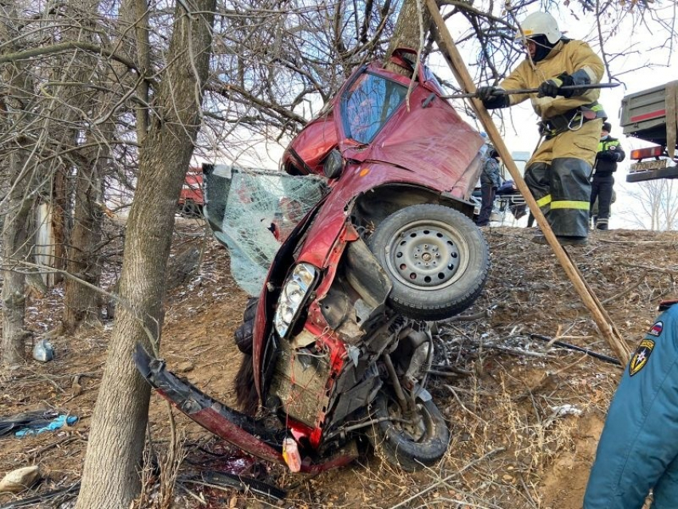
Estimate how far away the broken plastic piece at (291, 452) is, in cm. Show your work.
Edges: (287, 436), (296, 472)
True size ≈ 22.3 cm
Size in the image = √((296 - 287)² + (472 - 436)²) = 37 px
Focal length ≈ 480 px
Depth = focal length × true size / size in the image = 480 × 22.3 / 37 = 289.3 cm
